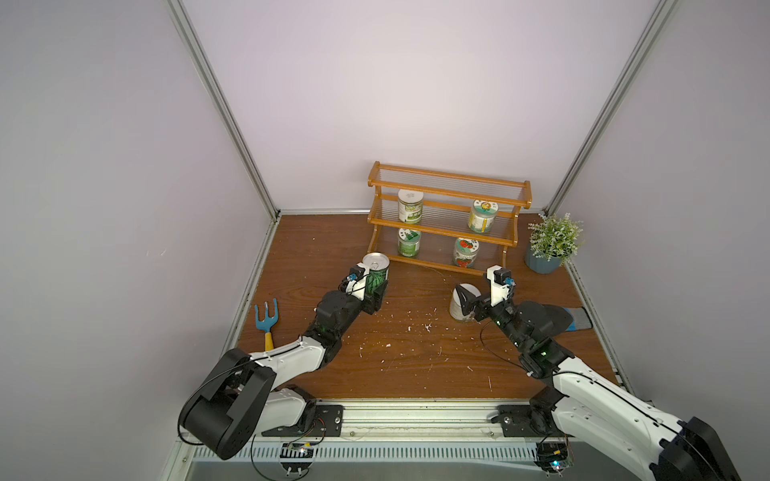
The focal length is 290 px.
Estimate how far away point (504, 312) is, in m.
0.678
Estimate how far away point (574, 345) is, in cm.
88.3
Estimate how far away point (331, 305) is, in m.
0.655
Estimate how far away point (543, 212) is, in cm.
125.8
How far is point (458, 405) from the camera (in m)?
0.777
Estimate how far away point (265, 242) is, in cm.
120.6
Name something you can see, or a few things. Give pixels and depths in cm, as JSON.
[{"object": "white green seed can", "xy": [410, 201], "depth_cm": 92.0}, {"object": "strawberry seed can", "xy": [466, 249], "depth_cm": 97.9}, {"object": "yellow green lidded seed jar", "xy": [481, 219], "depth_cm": 90.7}, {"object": "potted green plant", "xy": [554, 241], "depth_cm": 90.6}, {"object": "green seed can", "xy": [408, 240], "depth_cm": 101.0}, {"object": "aluminium rail frame", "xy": [423, 440], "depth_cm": 72.6}]
